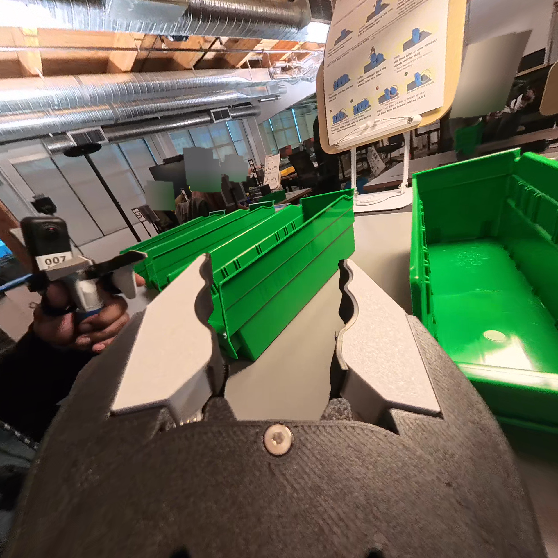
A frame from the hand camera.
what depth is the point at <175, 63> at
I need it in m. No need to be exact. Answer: 4.74 metres.
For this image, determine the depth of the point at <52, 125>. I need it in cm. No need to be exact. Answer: 395 centimetres.
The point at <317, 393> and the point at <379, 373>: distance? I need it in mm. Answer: 141 millimetres.
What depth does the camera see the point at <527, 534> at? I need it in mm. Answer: 43 millimetres.
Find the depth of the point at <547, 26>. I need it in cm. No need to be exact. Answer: 376 centimetres.
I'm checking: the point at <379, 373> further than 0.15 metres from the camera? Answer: No.
